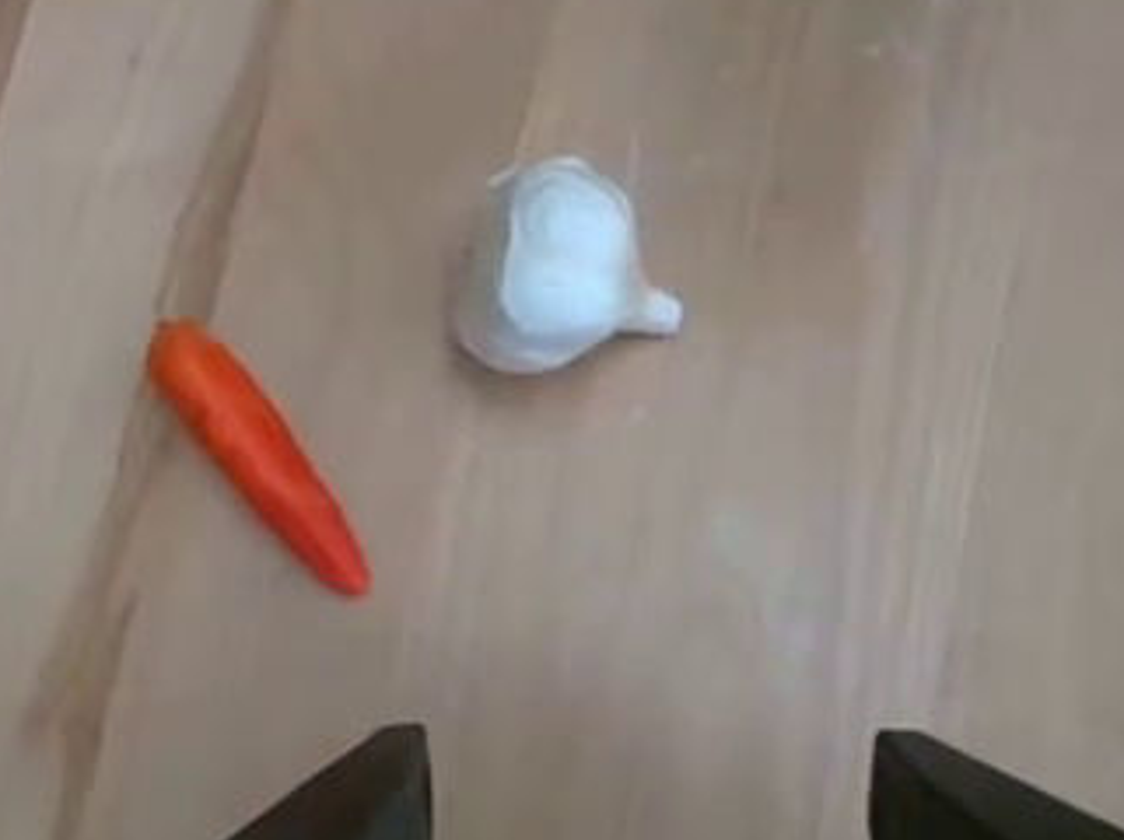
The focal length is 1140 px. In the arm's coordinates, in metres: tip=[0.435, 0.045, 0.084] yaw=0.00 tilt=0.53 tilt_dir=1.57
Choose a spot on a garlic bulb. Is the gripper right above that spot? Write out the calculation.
Garlic bulb: pixel (554, 295)
Going straight down, the gripper lands at: (612, 777)
Error right in the picture ≈ -0.010 m
Error up in the picture ≈ 0.073 m
Picture right, in the arm's axes = (cos(yaw), sin(yaw)) = (cos(0.00), sin(0.00)) = (1.000, 0.000)
Picture up, in the arm's axes = (-sin(yaw), cos(yaw)) = (0.000, 1.000)
Move = error right × picture right + error up × picture up = -0.010 × (1.000, 0.000) + 0.073 × (0.000, 1.000) = (-0.010, 0.073) m
New position = tip + move = (0.435, 0.045) + (-0.010, 0.073) = (0.425, 0.118) m
Distance to move = √((-0.010)² + 0.073²) = 0.074 m
Lined up (within 0.02 m)? 0.074 ≥ 0.02, so no
